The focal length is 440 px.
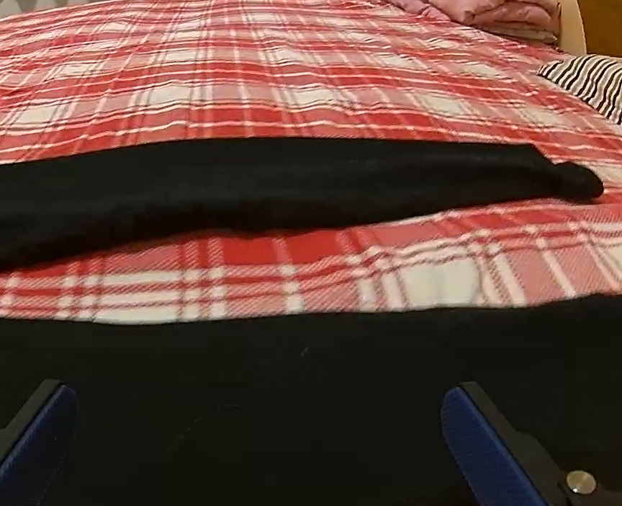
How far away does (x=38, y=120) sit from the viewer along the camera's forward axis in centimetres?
41.0

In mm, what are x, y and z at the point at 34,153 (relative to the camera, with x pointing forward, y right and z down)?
(351, -258, -95)

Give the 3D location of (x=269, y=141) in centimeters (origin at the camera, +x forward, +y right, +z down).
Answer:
(36.2, -3.4, -9.3)

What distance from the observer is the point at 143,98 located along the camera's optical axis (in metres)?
0.455

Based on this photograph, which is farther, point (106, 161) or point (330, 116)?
point (330, 116)

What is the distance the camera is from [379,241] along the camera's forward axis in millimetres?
273

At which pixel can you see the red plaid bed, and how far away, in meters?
[254, 77], 0.527 meters

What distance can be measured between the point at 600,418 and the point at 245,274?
20.2 cm

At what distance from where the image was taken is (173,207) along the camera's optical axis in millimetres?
266

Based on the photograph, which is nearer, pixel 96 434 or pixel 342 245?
pixel 96 434

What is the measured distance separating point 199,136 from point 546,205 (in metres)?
0.306

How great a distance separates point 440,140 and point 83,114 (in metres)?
0.381

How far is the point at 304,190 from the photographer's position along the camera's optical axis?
295 mm

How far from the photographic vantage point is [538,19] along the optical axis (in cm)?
101.8

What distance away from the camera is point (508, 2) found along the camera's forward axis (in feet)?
3.169

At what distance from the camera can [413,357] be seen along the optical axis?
19.5 centimetres

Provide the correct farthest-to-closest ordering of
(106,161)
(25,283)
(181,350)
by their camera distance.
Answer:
(106,161) > (25,283) > (181,350)

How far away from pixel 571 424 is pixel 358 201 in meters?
0.192
